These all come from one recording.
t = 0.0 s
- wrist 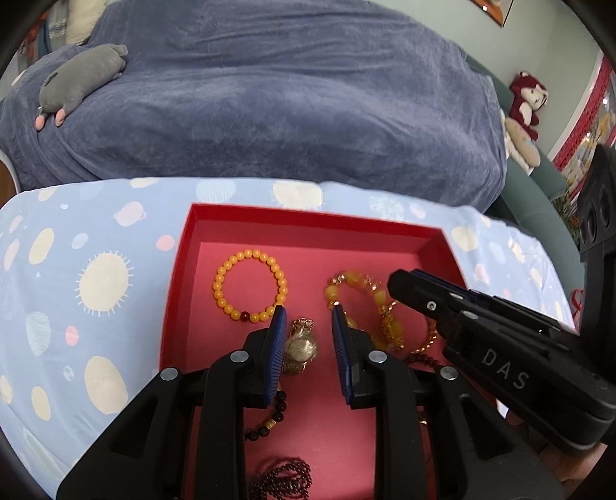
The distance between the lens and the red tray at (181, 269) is 14 cm.
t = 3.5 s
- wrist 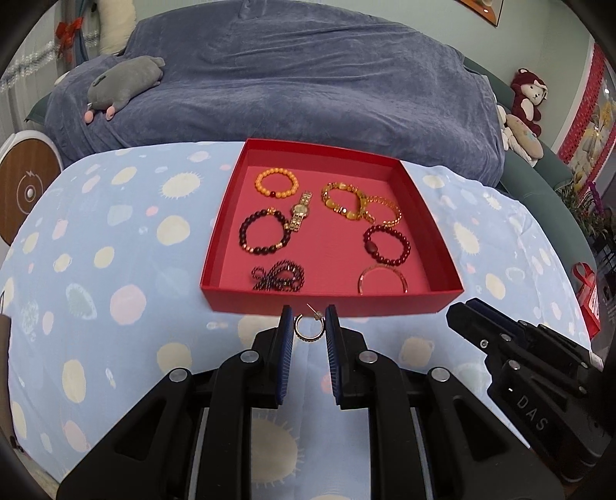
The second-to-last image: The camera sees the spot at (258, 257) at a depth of 20 cm.
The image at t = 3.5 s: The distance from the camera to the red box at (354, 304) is 19 cm.
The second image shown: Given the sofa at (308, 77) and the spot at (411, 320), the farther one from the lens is the sofa at (308, 77).
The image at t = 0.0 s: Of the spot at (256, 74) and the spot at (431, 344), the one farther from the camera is the spot at (256, 74).
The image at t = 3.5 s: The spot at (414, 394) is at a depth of 6 cm.
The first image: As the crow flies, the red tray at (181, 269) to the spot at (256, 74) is 78 cm.
